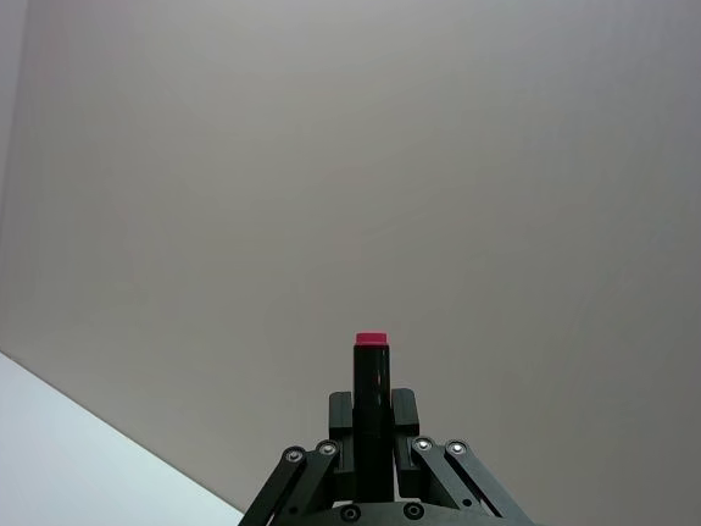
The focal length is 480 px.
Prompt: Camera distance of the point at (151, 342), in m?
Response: Approx. 0.569m.

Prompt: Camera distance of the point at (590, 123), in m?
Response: Approx. 0.340m.

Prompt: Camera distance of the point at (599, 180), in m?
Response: Approx. 0.338m.

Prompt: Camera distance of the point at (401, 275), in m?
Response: Approx. 0.414m.

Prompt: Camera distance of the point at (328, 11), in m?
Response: Approx. 0.445m.

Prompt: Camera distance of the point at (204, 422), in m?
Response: Approx. 0.529m.

